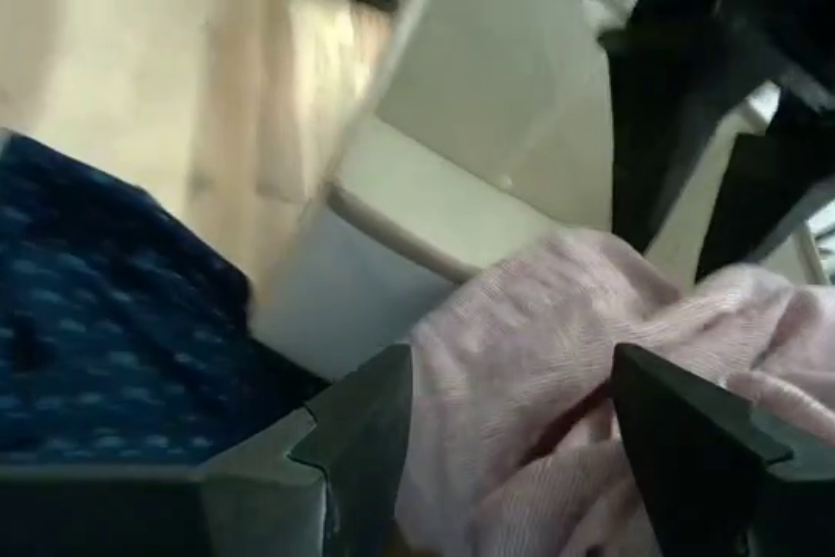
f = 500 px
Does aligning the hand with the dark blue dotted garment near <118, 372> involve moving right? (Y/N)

N

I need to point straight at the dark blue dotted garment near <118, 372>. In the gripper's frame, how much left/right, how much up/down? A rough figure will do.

Move 6 in to the left and 2 in down.

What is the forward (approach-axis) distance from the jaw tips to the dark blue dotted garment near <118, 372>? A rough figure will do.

3 in or so.

